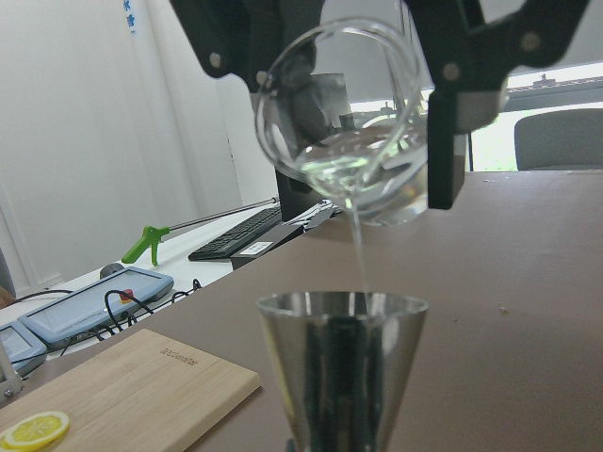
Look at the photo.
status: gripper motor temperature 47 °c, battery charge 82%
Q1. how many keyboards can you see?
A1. there's one keyboard.

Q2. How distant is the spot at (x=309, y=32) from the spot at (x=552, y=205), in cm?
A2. 91.6cm

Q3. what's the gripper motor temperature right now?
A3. 47 °c

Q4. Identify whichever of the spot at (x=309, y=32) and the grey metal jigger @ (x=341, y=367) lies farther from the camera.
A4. the spot at (x=309, y=32)

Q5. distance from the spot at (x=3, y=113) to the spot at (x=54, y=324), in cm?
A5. 176.0cm

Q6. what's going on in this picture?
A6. a black gripper is tipping a clear glass to pour liquid into a shiny metal cup, with a wooden board, a keyboard and other items on the tables around it.

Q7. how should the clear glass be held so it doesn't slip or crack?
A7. firmly but gently, around its sides

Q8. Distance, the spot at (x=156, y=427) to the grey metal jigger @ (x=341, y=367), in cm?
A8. 39.4cm

